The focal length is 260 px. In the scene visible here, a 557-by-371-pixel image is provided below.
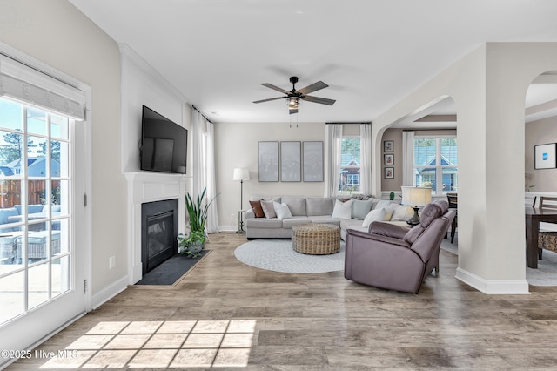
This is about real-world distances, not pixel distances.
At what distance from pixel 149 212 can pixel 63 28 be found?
2060 millimetres

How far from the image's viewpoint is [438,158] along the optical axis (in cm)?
665

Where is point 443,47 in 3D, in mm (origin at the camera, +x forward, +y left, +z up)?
(2848, -1782, 1490)

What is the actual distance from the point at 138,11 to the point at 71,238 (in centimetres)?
199

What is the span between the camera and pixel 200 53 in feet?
9.73

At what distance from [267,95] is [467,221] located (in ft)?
10.9

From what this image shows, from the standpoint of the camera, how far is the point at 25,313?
1780 millimetres

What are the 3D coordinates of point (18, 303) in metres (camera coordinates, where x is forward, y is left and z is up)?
(1.75, 1.72, -0.78)

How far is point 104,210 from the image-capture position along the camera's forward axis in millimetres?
2590

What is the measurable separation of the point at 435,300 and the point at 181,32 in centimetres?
358

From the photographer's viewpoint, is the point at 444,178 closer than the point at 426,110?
No

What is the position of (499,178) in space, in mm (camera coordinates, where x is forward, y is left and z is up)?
(2773, -2330, 69)

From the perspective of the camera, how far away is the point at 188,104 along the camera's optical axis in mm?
4902

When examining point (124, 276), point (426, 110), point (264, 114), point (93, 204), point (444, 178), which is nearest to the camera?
point (93, 204)

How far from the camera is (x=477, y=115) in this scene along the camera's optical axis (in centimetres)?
287

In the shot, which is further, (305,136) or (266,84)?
(305,136)

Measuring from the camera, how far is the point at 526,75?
2793mm

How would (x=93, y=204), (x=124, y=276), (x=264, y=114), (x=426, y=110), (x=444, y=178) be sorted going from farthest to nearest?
(x=444, y=178) → (x=264, y=114) → (x=426, y=110) → (x=124, y=276) → (x=93, y=204)

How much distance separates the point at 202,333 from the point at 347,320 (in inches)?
46.7

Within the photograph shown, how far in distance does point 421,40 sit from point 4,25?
3383 mm

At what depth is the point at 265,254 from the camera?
13.9 feet

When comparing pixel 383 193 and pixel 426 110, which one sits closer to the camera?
pixel 426 110

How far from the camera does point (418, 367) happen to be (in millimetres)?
1646
